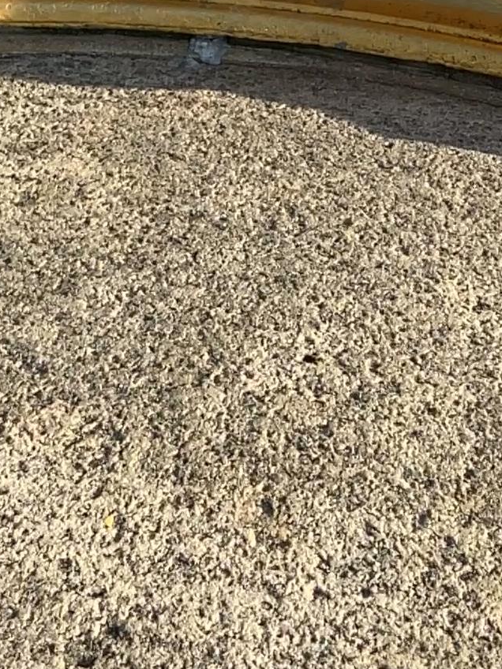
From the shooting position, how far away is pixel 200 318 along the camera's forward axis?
641mm

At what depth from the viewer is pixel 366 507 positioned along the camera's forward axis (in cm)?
55

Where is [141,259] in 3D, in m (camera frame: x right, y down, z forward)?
(-0.06, -0.04, 0.68)

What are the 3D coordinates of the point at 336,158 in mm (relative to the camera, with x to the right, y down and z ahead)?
(53, -108, 769)

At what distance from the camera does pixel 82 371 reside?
1.99 ft

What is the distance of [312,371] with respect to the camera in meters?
0.61

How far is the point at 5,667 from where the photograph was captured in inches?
18.9

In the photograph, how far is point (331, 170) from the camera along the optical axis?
2.49 feet

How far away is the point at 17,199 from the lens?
720 millimetres

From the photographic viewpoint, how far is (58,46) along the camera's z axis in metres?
0.86

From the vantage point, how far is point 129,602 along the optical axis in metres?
0.50
